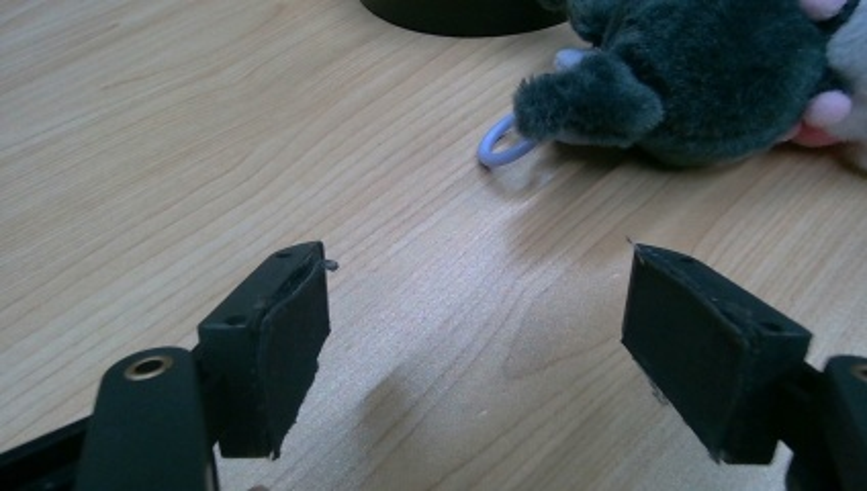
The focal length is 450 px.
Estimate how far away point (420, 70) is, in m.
0.195
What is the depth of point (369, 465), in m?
0.109
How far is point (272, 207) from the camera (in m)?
0.159
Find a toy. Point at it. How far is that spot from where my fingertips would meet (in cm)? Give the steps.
Where the fingertips would meet: pixel (471, 275), depth ≈ 11.4 cm
Toy: pixel (694, 86), depth ≈ 12.0 cm
Forward = object depth - fingertip depth = 12.0 - 11.4 = 0.6 cm
Right of the fingertips ≈ 6.1 cm
Down from the fingertips ≈ -5.1 cm
Total distance = √(forward² + right² + down²) = √(0.6² + 6.1² + (-5.1)²) = 8.0 cm
